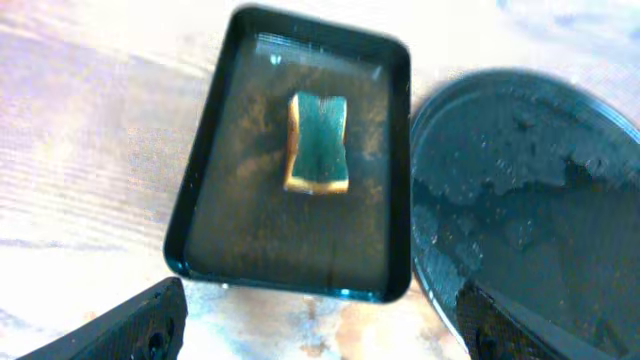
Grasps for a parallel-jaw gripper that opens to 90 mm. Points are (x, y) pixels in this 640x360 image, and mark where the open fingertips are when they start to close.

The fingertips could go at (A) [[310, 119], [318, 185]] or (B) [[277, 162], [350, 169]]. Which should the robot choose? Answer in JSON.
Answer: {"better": "B", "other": "too_narrow"}

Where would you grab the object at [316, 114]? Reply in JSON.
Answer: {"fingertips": [[276, 147], [349, 154]]}

